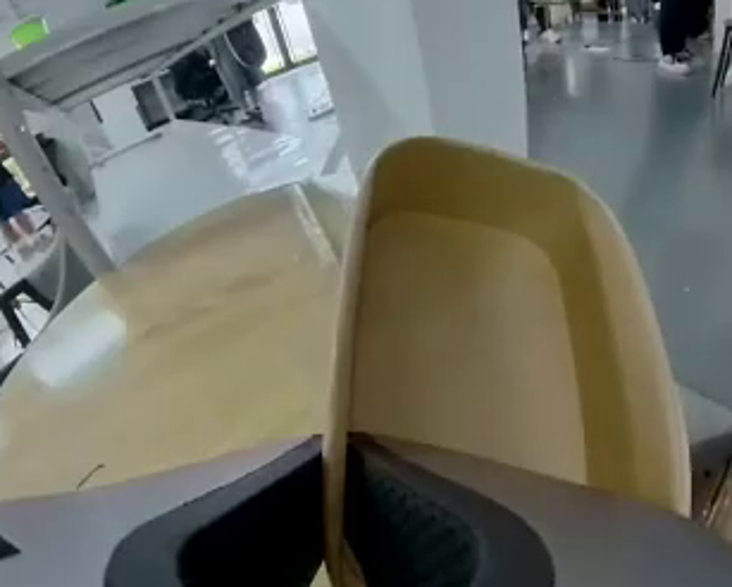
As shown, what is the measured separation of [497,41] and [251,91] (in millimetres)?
3385

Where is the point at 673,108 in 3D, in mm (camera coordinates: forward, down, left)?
(1430, -936, -1661)

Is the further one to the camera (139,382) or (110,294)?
(110,294)

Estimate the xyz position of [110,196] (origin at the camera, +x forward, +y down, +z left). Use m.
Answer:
(1.056, -0.318, 0.887)

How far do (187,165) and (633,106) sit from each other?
7.119 feet

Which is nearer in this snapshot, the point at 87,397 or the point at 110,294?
the point at 87,397

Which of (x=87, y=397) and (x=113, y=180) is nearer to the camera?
(x=87, y=397)

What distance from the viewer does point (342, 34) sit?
17.01 inches

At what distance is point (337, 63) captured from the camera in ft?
1.572

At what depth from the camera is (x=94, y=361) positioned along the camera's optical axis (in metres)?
0.308

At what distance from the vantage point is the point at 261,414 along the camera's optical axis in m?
0.235

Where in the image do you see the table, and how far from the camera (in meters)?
(168, 356), 0.294 meters

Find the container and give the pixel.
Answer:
(499,332)

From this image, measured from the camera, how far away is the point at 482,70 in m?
0.450

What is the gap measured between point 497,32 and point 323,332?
50.5cm

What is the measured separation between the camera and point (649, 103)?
4.948 feet

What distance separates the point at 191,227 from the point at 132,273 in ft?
0.336

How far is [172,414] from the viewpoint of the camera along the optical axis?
0.249m

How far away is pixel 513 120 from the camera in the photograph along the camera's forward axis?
55.1 cm
